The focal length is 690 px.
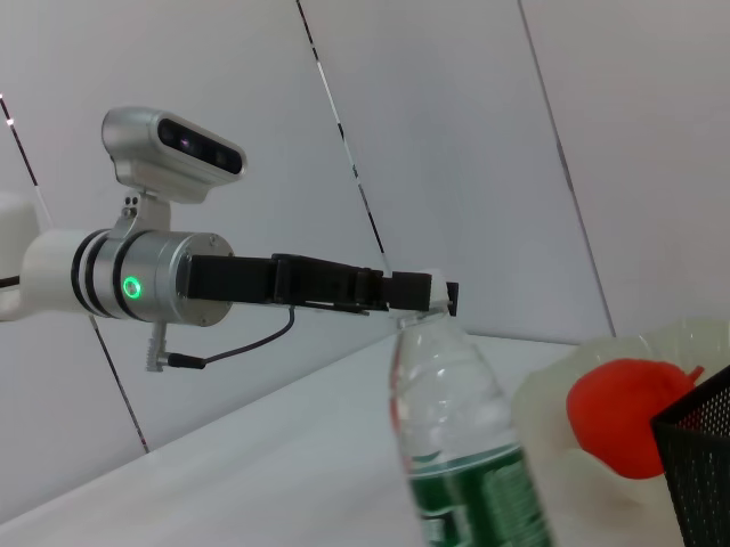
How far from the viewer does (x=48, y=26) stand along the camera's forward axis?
2.727ft

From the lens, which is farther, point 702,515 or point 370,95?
point 370,95

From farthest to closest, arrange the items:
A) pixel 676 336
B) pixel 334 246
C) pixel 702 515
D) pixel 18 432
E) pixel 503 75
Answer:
pixel 334 246 > pixel 18 432 > pixel 503 75 > pixel 676 336 > pixel 702 515

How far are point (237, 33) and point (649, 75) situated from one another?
0.577 metres

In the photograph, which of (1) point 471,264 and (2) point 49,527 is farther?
(1) point 471,264

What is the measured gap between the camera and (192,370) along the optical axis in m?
0.924

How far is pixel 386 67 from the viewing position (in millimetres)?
863

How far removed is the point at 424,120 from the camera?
838 millimetres

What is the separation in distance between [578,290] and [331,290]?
0.439 meters

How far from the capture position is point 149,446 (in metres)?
0.896

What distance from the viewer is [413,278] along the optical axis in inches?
13.60

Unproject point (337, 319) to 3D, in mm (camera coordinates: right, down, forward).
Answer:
(-53, 66, 1019)

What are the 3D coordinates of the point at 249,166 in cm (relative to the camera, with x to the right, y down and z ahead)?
(-17.0, -14.9, 95.2)

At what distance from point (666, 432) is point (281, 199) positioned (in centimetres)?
74.8

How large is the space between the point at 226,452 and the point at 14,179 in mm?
407

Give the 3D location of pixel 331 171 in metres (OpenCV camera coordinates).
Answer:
(-0.060, -0.152, 1.008)

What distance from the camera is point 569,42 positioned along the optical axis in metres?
0.616

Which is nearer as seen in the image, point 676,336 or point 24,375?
point 676,336

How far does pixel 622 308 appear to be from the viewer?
2.229 feet

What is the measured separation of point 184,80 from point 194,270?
61.0cm

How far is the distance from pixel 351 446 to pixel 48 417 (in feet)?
1.329

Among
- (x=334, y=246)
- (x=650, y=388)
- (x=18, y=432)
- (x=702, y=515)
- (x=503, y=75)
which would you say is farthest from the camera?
(x=334, y=246)

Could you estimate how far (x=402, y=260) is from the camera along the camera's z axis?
1008mm
